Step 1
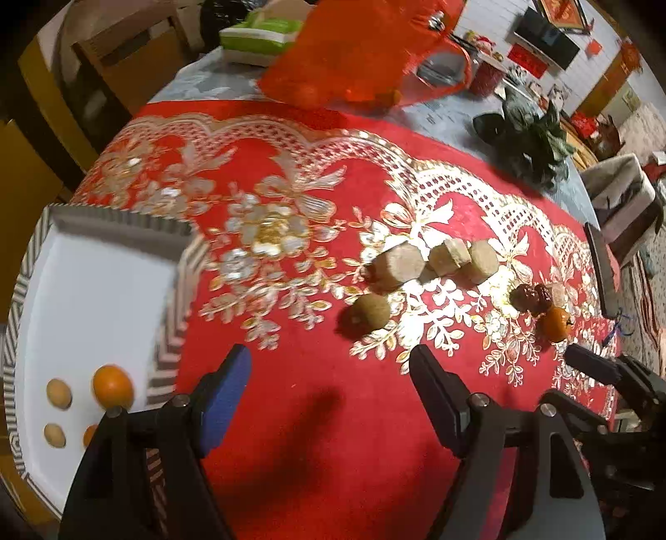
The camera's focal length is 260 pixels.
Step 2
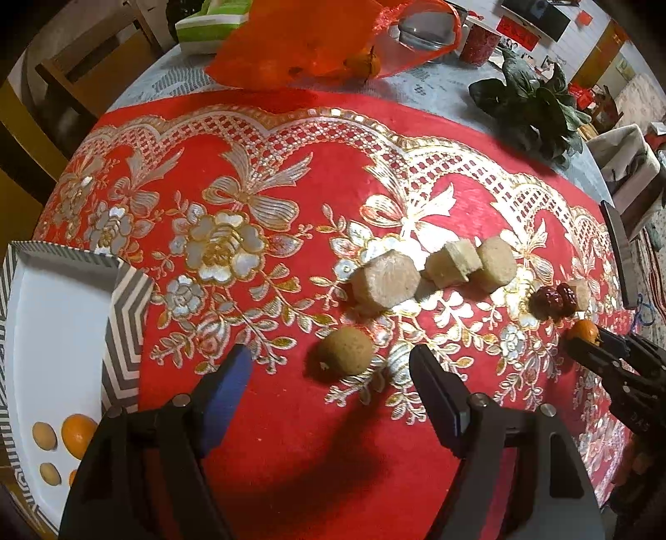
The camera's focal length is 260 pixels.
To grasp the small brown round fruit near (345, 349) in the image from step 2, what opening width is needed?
About 2.4 cm.
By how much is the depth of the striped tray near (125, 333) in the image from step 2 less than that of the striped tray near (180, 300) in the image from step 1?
3.3 cm.
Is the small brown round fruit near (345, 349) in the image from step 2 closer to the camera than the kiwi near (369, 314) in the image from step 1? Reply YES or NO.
YES.
